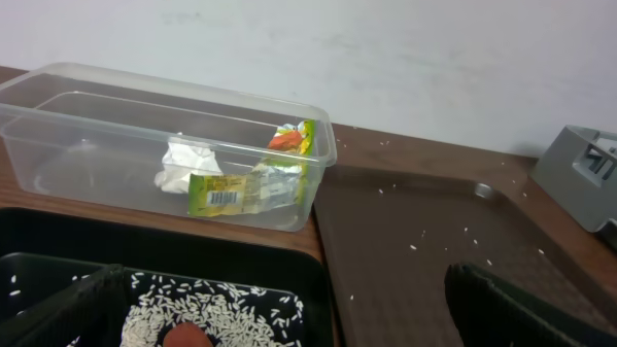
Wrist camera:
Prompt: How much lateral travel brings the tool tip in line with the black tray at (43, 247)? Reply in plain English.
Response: 20 centimeters left to line up with the black tray at (43, 247).

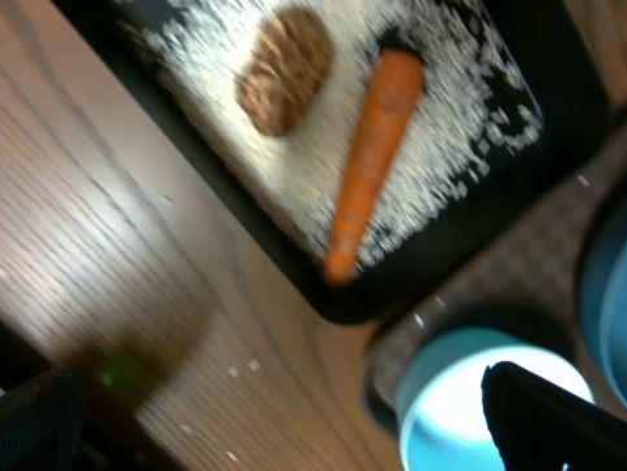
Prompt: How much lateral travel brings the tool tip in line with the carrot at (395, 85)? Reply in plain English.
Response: 6 centimeters right to line up with the carrot.

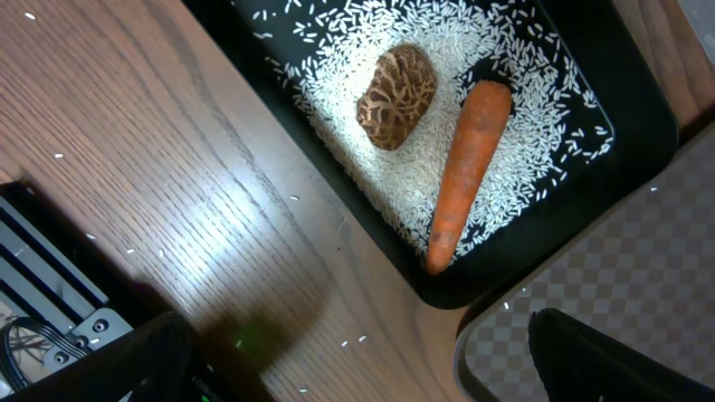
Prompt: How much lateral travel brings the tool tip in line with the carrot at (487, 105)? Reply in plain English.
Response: 8 centimeters right to line up with the carrot.

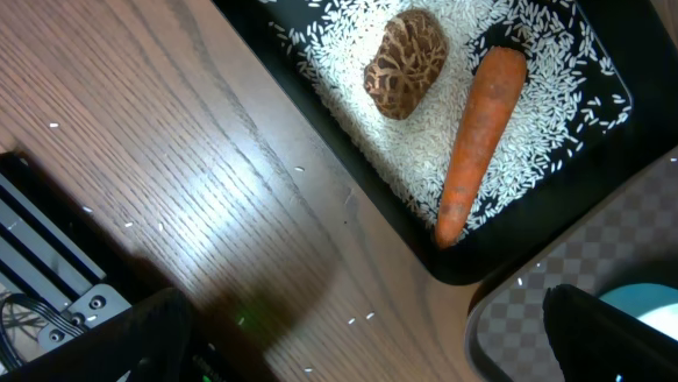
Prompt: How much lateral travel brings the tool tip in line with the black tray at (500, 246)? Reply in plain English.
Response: 9 centimeters right to line up with the black tray.

